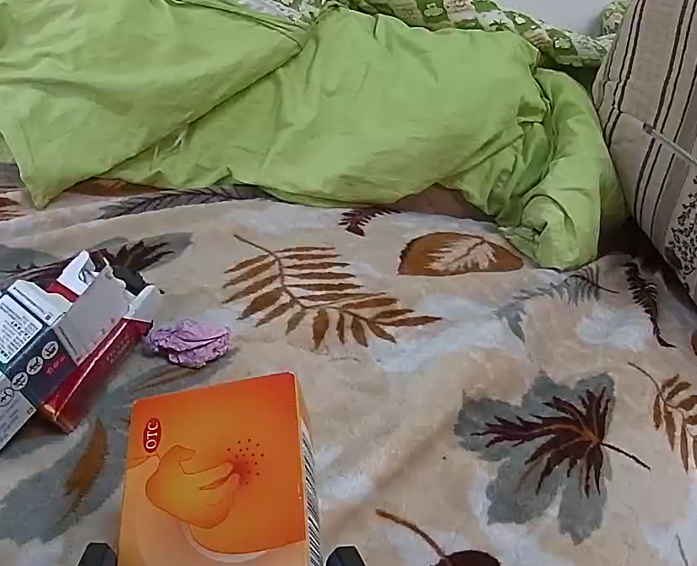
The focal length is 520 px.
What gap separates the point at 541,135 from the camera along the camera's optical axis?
63.7cm

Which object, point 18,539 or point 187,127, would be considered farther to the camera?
point 187,127

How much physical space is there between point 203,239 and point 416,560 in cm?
31.3

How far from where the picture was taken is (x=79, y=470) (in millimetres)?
199

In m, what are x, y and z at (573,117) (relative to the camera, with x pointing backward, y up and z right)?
(-0.600, 0.224, 0.293)

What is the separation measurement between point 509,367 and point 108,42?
486mm

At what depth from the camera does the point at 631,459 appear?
11.61 inches

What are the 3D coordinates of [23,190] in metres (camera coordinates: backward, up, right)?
(-0.463, 0.116, -0.326)

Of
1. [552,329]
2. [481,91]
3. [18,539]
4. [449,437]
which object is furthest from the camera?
[481,91]

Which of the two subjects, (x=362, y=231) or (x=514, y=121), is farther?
(x=514, y=121)

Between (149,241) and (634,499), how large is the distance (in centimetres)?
39.5

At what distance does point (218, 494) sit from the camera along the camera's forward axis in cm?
10.7

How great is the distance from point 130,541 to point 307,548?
4.2 centimetres

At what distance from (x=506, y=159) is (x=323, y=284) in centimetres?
37.0

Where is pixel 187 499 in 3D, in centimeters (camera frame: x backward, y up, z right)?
(-10.7, -4.9, -3.6)

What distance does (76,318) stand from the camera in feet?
0.687

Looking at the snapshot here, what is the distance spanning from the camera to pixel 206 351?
0.278 metres

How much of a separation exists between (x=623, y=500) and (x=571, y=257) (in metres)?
0.312

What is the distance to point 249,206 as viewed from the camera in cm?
51.2

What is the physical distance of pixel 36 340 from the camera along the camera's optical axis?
19.1 cm

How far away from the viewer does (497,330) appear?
1.146ft

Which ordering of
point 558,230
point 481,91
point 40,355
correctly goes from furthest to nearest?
1. point 481,91
2. point 558,230
3. point 40,355

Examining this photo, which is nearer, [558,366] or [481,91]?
[558,366]
